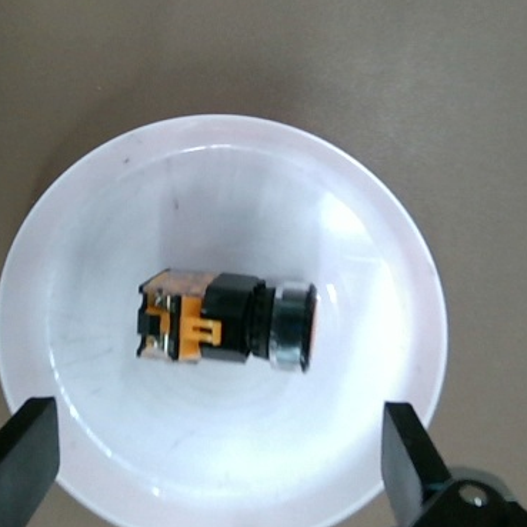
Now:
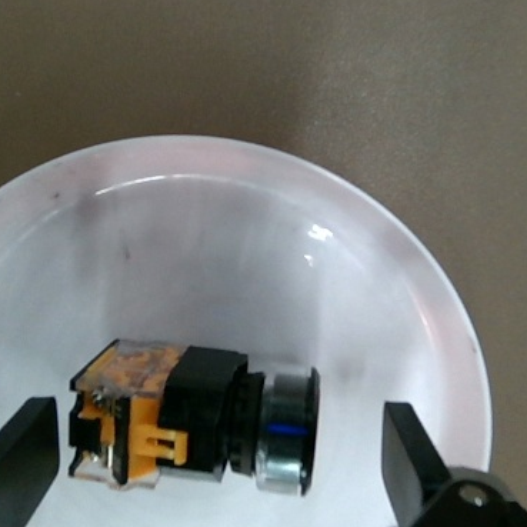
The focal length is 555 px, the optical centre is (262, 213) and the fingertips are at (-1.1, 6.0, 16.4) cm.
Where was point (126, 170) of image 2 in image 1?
[177, 142]
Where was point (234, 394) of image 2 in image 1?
[254, 300]
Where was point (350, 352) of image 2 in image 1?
[340, 274]
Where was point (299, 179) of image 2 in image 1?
[303, 147]
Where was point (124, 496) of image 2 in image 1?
[177, 371]
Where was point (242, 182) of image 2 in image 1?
[262, 150]
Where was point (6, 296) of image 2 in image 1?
[88, 236]
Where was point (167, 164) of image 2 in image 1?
[207, 137]
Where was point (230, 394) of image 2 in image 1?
[251, 300]
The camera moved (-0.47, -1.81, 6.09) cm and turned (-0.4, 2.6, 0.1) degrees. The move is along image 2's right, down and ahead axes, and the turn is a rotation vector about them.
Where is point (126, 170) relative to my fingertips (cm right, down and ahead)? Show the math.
Same point in image 1: (177, 142)
Lens distortion: small
With the camera's turn undone = (177, 142) rotated by (0.4, -2.6, -0.1) degrees = (151, 138)
Shift in y = 138 - 170 = -32 px
Pixels from centre = 138 - 213 = -75 px
Depth = (focal length · move down - pixels from centre · move ahead) / shift = (555 · (-1.81) - (-75) · 6.09) / (-32) = (-1004.55 - (-456.75)) / (-32) = -547.8 / (-32) = 17.1 cm
Right of the camera = (x - centre x) · depth / focal length = (126 - 262) · 17.1 / 555 = -4.2 cm
Down from the camera = (y - centre y) · depth / focal length = (170 - 213) · 17.1 / 555 = -1.3 cm
Offset = (right, down, depth) - fingertips = (-4.2, -1.3, 17.1) - (-1.1, 6.0, 16.4) = (-3.1, -7.3, 0.7) cm
Between the fingers? no
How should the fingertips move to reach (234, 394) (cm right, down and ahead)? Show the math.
Same point in image 1: (254, 300)
Lens distortion: small
With the camera's turn undone = (254, 300) rotated by (0.4, -2.6, -0.1) degrees = (229, 296)
Shift in y = 296 - 394 = -98 px
Pixels from centre = 296 - 213 = 83 px
Depth = (focal length · move down - pixels from centre · move ahead) / shift = (555 · (-1.81) - 83 · 6.09) / (-98) = (-1004.55 - 505.47) / (-98) = -1510.02 / (-98) = 15.4 cm
Right of the camera = (x - centre x) · depth / focal length = (234 - 262) · 15.4 / 555 = -0.8 cm
Down from the camera = (y - centre y) · depth / focal length = (394 - 213) · 15.4 / 555 = 5.0 cm
Offset = (right, down, depth) - fingertips = (-0.8, 5.0, 15.4) - (-1.1, 6.0, 16.4) = (0.3, -1.0, -1.0) cm
Between the fingers? maybe
